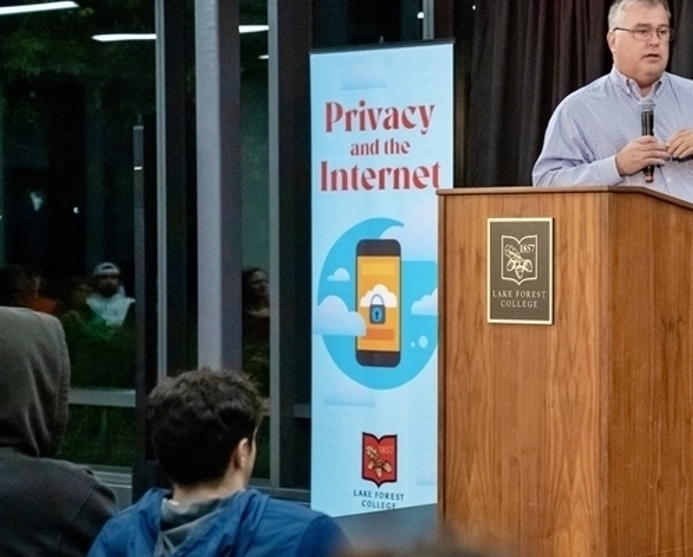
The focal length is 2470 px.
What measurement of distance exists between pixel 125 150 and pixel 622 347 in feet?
24.3

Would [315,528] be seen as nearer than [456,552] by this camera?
No

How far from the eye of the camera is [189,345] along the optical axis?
12.5m

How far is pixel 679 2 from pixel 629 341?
446cm

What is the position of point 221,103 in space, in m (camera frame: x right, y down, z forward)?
(-0.54, -0.76, 10.73)

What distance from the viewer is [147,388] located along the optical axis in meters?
10.8

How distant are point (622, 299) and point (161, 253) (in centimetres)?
706

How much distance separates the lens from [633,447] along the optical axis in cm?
547

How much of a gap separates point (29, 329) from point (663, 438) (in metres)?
1.60

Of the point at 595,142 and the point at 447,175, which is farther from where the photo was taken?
the point at 447,175

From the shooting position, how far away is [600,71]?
9916mm

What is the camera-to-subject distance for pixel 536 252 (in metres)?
5.38

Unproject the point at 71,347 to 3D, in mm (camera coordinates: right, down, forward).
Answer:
(-1449, 366, 13044)

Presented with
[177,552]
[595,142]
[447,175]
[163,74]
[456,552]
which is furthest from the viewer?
[163,74]

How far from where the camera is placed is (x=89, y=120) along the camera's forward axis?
12712 mm

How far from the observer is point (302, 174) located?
38.9 ft

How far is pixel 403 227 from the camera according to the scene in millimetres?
10418

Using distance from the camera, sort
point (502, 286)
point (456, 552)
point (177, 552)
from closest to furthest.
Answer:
point (456, 552)
point (177, 552)
point (502, 286)

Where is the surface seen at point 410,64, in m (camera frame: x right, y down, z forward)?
(0.27, -0.89, 10.33)

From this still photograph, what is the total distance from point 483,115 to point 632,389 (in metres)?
5.06

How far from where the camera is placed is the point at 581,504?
17.7ft

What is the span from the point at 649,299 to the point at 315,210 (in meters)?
5.49

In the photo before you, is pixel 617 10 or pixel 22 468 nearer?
pixel 22 468
